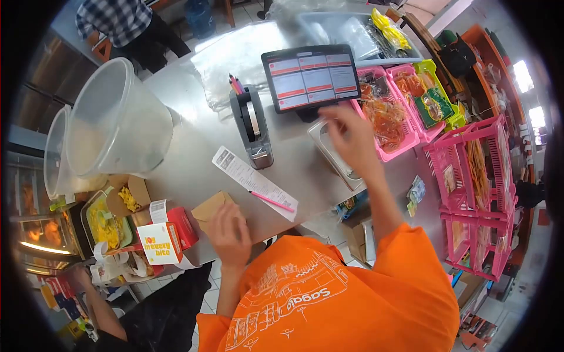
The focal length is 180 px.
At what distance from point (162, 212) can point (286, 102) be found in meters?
0.427

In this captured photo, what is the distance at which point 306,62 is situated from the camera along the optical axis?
15.24 inches

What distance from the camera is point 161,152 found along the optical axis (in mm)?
451

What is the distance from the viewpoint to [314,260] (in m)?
0.322

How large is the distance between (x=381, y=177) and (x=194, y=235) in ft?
1.543

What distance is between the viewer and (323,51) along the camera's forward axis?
37.8cm

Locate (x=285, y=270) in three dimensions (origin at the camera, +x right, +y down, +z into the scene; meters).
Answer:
(0.004, 0.189, 0.327)

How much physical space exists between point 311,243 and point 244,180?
24.0 centimetres

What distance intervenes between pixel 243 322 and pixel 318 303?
133mm

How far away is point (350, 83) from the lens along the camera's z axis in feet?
1.387

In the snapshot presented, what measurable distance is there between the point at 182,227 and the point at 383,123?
64.2 centimetres

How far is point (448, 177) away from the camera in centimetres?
51.4

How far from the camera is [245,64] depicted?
17.91 inches

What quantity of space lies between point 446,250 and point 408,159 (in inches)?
19.93

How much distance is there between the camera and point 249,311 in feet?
0.825

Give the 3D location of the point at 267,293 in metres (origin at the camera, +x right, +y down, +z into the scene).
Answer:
(-0.032, 0.230, 0.297)

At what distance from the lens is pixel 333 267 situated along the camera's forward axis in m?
0.270

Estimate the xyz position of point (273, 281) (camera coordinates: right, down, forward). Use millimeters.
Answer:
(-21, 215, 323)
